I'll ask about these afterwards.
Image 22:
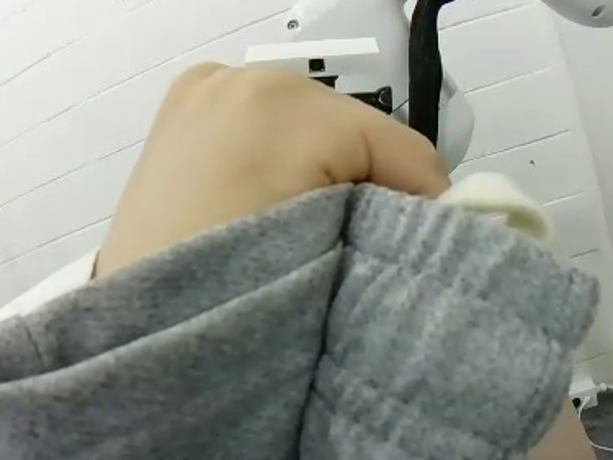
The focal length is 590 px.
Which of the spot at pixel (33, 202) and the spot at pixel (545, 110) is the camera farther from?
The spot at pixel (33, 202).
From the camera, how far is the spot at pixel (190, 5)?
164 centimeters.
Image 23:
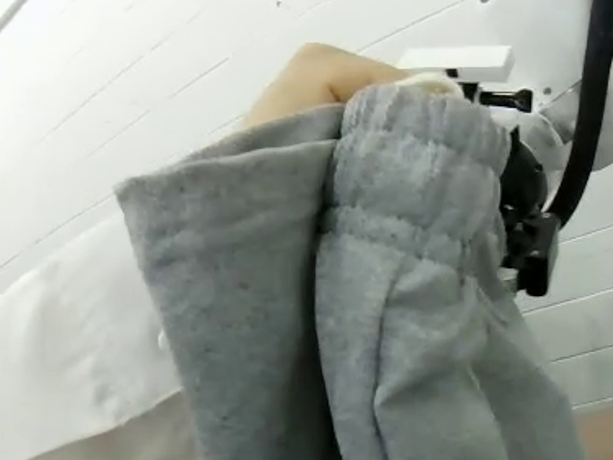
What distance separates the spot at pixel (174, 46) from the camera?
196 centimeters.
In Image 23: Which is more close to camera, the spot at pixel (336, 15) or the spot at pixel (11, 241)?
The spot at pixel (336, 15).
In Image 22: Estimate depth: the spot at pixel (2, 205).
189 centimeters.
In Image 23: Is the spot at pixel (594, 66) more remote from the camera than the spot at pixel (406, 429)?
Yes.
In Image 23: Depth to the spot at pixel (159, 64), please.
200 centimeters.
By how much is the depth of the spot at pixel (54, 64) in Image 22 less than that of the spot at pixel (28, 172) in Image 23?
70 centimeters.
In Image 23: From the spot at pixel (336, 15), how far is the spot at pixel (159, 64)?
66 centimeters.
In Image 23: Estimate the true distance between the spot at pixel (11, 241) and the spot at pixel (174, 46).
135 centimeters.
